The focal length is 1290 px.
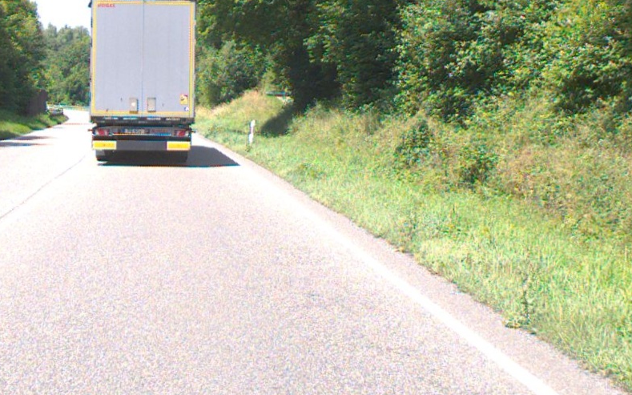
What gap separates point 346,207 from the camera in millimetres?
18709

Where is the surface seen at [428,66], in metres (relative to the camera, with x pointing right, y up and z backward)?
(2.82, 3.18, -32.98)

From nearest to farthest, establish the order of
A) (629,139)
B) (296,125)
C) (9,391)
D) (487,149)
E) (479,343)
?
(9,391) < (479,343) < (629,139) < (487,149) < (296,125)

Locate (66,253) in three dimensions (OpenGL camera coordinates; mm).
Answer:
(-2557, -554, -13140)

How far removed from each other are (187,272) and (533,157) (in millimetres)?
11541

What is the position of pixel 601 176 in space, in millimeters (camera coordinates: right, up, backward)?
(4086, 306, -19098)

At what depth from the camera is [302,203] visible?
68.9ft

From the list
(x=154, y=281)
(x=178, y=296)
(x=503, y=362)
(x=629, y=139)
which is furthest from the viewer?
(x=629, y=139)

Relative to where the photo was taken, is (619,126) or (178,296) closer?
(178,296)

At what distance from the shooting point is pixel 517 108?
25832 millimetres

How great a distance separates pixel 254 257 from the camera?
43.5 ft

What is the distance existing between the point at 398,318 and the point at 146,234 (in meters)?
6.10

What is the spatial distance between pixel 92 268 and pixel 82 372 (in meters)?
4.84

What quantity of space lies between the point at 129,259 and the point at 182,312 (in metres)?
3.27

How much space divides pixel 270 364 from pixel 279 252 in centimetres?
597

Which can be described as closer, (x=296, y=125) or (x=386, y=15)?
(x=386, y=15)

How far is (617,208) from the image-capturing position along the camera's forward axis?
57.9 ft

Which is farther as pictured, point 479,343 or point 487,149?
point 487,149

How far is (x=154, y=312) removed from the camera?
9.62 metres

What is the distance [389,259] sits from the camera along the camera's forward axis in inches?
534

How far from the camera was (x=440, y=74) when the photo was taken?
33.2 metres

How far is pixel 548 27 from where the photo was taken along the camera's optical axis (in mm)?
26770

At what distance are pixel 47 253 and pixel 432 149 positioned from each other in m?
17.4
